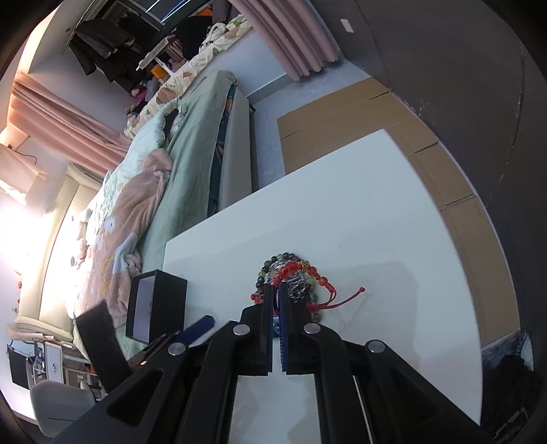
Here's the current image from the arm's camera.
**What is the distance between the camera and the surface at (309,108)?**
Close to 108.3cm.

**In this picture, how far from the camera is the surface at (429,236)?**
It's about 15.1cm away.

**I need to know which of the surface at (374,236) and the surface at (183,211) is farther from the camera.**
That's the surface at (183,211).

